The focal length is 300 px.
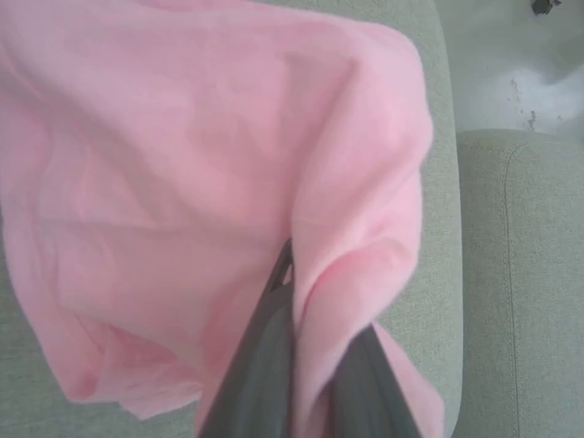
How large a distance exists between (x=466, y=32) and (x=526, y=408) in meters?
0.80

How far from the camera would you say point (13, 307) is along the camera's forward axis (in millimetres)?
125

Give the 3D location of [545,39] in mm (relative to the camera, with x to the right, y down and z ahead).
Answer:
(746, -528, 831)

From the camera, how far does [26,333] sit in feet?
0.41

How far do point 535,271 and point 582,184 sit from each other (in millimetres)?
127

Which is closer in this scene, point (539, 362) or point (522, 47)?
point (539, 362)

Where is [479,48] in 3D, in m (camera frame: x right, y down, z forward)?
(0.467, -0.423, 0.720)

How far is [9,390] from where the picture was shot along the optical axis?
0.12 meters

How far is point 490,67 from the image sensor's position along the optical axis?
722mm

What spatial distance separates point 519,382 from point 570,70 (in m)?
1.04

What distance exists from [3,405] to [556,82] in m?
1.22

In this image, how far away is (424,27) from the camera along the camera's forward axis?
25.9 cm

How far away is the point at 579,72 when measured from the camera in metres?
0.87

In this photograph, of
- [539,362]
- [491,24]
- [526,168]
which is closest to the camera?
[539,362]

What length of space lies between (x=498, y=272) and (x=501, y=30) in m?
0.79

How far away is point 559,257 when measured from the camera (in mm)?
299

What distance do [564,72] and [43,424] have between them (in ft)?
4.18

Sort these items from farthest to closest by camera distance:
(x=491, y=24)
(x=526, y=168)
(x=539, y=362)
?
1. (x=491, y=24)
2. (x=526, y=168)
3. (x=539, y=362)

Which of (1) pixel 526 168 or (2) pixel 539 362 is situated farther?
(1) pixel 526 168

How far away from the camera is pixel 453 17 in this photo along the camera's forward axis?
0.70 meters

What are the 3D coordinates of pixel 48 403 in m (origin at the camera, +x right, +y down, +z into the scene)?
(-0.105, 0.080, 0.127)

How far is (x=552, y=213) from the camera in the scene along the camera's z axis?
30.4 centimetres

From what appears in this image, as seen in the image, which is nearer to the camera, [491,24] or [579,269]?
[579,269]
